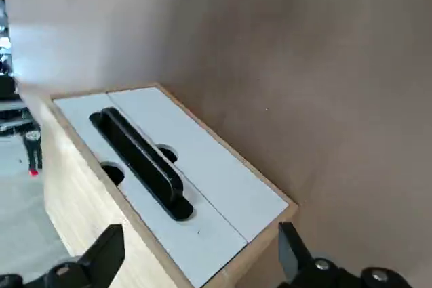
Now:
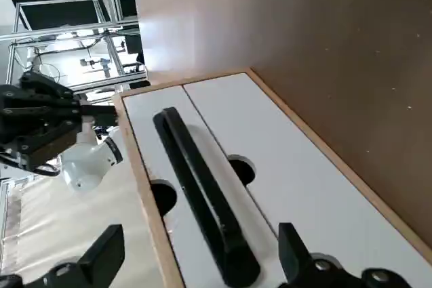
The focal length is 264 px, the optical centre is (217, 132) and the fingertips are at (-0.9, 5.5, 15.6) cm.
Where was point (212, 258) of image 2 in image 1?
[161, 206]
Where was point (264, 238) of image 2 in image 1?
[191, 192]
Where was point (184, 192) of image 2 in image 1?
[130, 167]
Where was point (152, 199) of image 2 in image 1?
[105, 174]
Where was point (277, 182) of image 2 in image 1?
[193, 160]
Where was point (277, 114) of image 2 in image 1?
[185, 117]
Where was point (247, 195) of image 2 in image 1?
[175, 168]
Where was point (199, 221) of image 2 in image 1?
[146, 185]
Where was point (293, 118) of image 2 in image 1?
[196, 120]
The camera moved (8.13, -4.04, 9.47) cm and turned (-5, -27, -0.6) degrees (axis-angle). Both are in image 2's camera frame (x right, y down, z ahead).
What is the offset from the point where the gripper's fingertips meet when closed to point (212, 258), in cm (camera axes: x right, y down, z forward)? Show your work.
Match in image 1: (161, 206)
Lens distortion: small
Without the rotation = (161, 206) rotated by (5, 27, 0.6) degrees = (287, 182)
Parallax in y = 182 - 258 = -76 px
Pixels from centre = 182 - 132 = 50 px
Depth = (focal length * move down - pixels from centre * move ahead) / parallax = (264 * (-4.04) - 50 * 9.47) / (-76) = (-1066.56 - 473.5) / (-76) = -1540.06 / (-76) = 20.3 cm
Right of the camera = (x - centre x) * depth / focal length = (212 - 217) * 20.3 / 264 = -0.4 cm
Down from the camera = (y - centre y) * depth / focal length = (258 - 132) * 20.3 / 264 = 9.7 cm
Offset = (right, down, depth) - fingertips = (-0.4, 9.7, 20.3) - (-0.9, 5.5, 15.6) = (0.5, 4.2, 4.7) cm
Between the fingers? no
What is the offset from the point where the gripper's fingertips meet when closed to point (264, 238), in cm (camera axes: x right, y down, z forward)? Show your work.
Match in image 1: (191, 192)
Lens distortion: small
Without the rotation = (191, 192) rotated by (5, 27, 0.6) degrees = (319, 171)
Parallax in y = 171 - 238 = -67 px
Pixels from centre = 171 - 132 = 39 px
Depth = (focal length * move down - pixels from centre * move ahead) / parallax = (264 * (-4.04) - 39 * 9.47) / (-67) = (-1066.56 - 369.33) / (-67) = -1435.89 / (-67) = 21.4 cm
Right of the camera = (x - centre x) * depth / focal length = (264 - 217) * 21.4 / 264 = 3.8 cm
Down from the camera = (y - centre y) * depth / focal length = (238 - 132) * 21.4 / 264 = 8.6 cm
Offset = (right, down, depth) - fingertips = (3.8, 8.6, 21.4) - (-0.9, 5.5, 15.6) = (4.7, 3.1, 5.8) cm
Between the fingers? no
